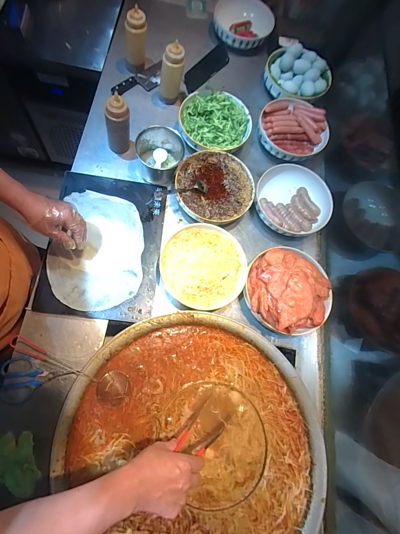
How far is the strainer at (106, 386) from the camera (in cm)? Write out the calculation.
Edges: (13, 338), (127, 395)
Physical span ~ 30.1 cm
Span in pixels = sqrt((127 - 13)**2 + (395 - 338)**2) = 127 px
Focal length ~ 270 px
Distance = focal length * physical span / span in pixels = 270 * 30.1 / 127 = 64.0 cm
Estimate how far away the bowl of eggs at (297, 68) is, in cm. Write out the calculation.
Edges: (263, 72), (331, 72)
Physical span ~ 23.6 cm
Span in pixels = 331 - 263 = 68 px
Distance = focal length * physical span / span in pixels = 270 * 23.6 / 68 = 93.7 cm
